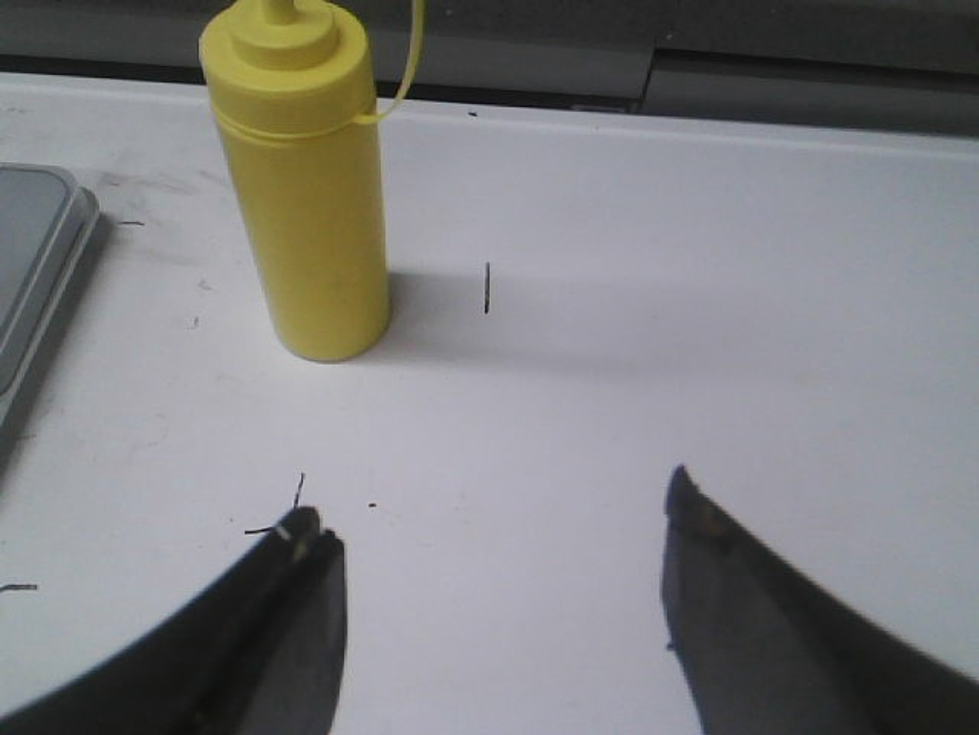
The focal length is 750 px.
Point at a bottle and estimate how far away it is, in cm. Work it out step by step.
Location: (302, 184)
Endpoints: (237, 193), (380, 159)
Apparent size = √((380 - 237)² + (193 - 159)²) = 147 px
True size ≈ 5.8 cm
Depth = focal length · true size / apparent size = 750 · 5.8 / 147 = 29.6 cm
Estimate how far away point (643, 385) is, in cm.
39.6
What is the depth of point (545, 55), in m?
0.502
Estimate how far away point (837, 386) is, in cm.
40.3
